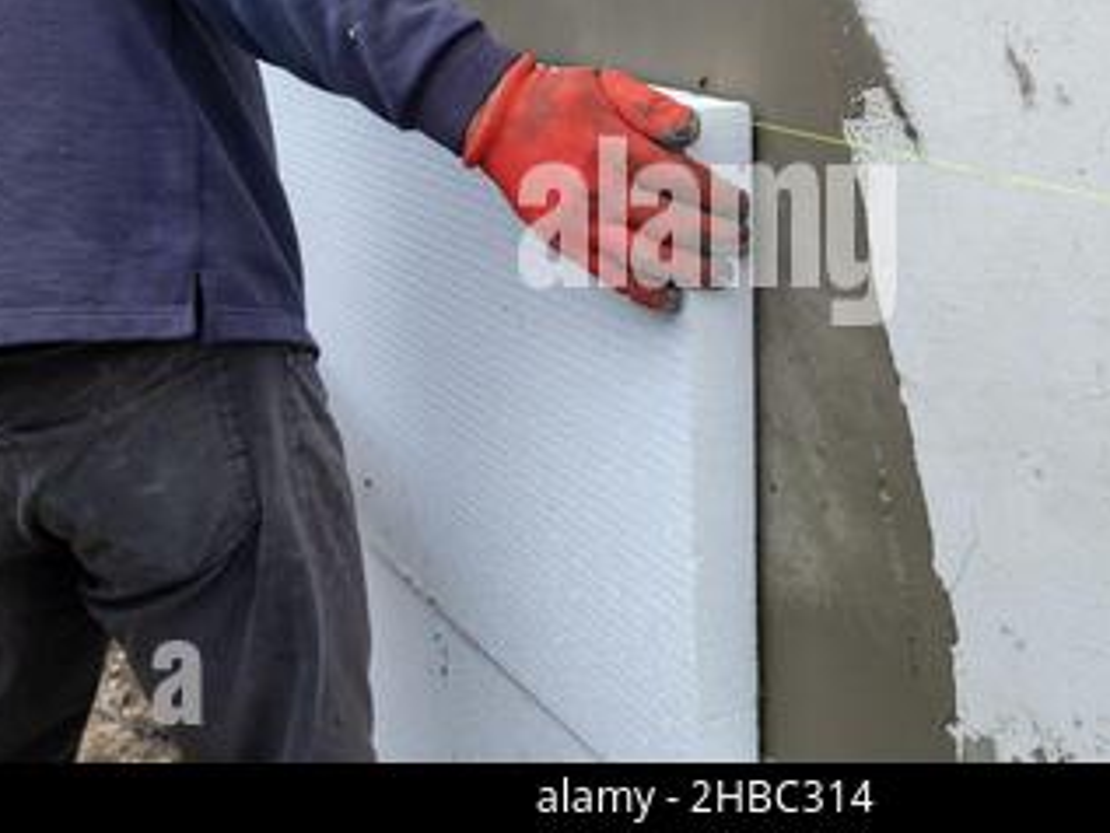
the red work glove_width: 12 centimetres
